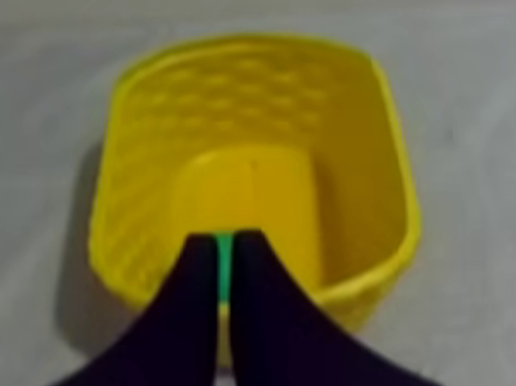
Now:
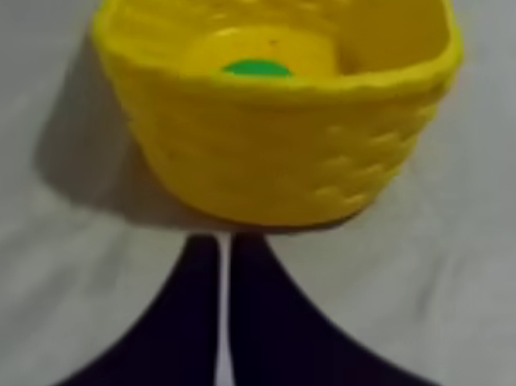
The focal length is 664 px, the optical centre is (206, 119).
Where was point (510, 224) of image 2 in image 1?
[476, 332]
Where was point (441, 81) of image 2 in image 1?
[399, 269]
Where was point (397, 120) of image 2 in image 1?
[364, 302]
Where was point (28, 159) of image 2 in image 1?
[50, 322]
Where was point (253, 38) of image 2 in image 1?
[234, 158]
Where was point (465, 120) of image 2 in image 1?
[436, 224]
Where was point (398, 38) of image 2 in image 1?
[367, 173]
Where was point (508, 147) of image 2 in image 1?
[476, 248]
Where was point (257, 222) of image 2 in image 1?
hidden
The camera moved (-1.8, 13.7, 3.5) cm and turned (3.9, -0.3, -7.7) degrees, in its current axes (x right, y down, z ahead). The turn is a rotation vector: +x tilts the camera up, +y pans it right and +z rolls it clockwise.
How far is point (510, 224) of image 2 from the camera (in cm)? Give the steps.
In image 1: (476, 332)
Lens distortion: too large to triangulate
Depth by eye ≈ 37.2 cm
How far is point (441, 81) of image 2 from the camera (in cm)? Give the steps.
In image 1: (399, 269)
Lens distortion: too large to triangulate
Depth by eye ≈ 30.5 cm
